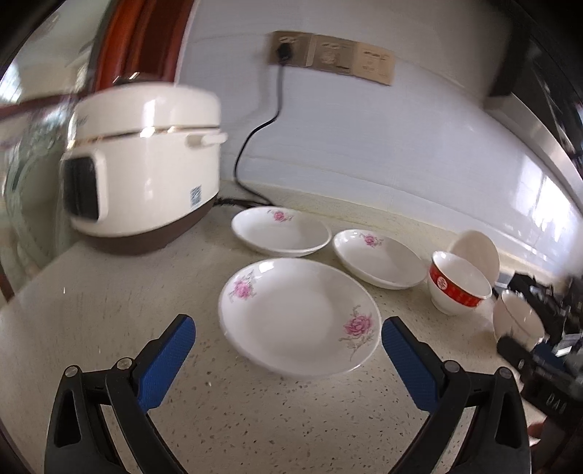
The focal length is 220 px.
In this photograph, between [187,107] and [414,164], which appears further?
[414,164]

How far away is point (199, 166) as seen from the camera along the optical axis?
0.927 ft

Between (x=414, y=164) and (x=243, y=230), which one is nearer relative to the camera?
(x=243, y=230)

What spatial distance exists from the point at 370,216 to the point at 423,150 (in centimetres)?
19.0

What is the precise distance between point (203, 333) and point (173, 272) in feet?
0.286

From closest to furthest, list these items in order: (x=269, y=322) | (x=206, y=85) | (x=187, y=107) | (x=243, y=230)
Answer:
(x=269, y=322), (x=187, y=107), (x=243, y=230), (x=206, y=85)

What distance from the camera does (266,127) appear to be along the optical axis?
0.411 metres

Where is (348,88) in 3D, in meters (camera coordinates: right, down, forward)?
(0.121, -0.323, 0.352)

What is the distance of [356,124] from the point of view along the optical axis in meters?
0.382

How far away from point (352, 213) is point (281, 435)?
417 mm

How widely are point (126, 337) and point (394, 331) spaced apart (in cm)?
17.8

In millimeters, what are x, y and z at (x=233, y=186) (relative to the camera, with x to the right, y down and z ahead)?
(-118, -137, 460)

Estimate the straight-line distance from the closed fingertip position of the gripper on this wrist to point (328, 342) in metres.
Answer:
0.068

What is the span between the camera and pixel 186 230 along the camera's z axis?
0.982 feet

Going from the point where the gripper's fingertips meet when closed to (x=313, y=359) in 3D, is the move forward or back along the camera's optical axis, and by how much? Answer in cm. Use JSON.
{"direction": "forward", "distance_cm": 2.4}

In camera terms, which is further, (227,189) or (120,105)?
(227,189)

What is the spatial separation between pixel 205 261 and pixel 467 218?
55.0 cm

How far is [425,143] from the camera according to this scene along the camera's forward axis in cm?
36.6

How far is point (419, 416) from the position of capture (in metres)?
0.111

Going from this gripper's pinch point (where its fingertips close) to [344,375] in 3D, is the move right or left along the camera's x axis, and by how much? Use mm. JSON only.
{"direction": "right", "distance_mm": 42}

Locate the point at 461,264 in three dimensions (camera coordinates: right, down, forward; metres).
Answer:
(0.249, 0.021, 0.253)

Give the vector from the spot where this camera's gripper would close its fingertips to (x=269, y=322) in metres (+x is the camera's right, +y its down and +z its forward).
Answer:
(-0.015, 0.027, 0.054)

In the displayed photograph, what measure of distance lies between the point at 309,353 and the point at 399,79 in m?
0.507

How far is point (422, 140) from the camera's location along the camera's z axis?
366 mm

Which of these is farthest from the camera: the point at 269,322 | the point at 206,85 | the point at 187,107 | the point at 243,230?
the point at 206,85

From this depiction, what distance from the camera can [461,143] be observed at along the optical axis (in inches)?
13.55

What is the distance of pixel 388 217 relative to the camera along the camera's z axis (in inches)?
17.30
